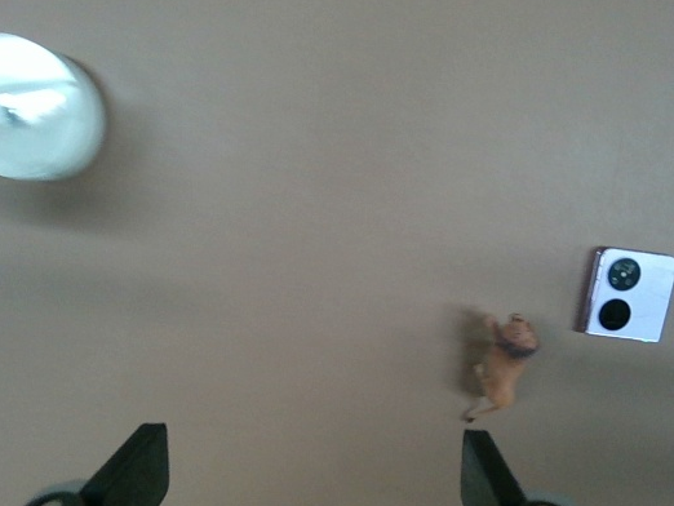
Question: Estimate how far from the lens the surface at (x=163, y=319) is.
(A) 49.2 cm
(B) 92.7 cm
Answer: (A) 49.2 cm

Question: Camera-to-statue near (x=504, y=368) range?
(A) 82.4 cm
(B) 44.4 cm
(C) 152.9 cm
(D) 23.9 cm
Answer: (B) 44.4 cm

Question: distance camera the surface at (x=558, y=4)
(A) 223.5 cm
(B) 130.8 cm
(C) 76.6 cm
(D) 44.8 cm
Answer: (D) 44.8 cm

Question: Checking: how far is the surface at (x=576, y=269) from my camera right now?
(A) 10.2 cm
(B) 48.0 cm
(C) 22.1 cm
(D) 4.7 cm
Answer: (B) 48.0 cm

